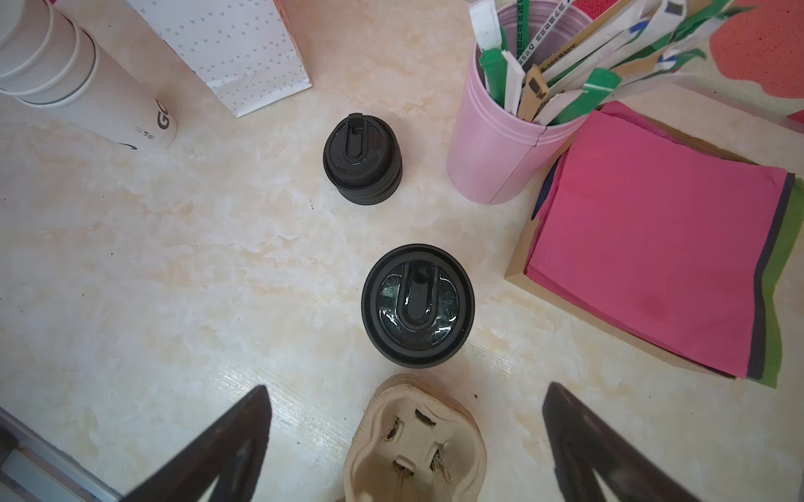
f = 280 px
Operator: Tell me the width of the top lid at 358,150 in the real world. Use cm. A rough figure will do. Spell it out.
Robot: eight centimetres
Operator: camera to the top lid at 358,150 distance pls
Use cm. A rough figure will do. Spell it out.
Robot: thirty-one centimetres
Operator: The pink holder at 501,147 and the top lid at 358,150: distance? Use cm. A rough figure will do. Spell it out.
Robot: fifteen centimetres
Operator: Depth estimate for the pink holder, please. Use cm. A rough figure will do. Spell it out.
Robot: twenty-four centimetres
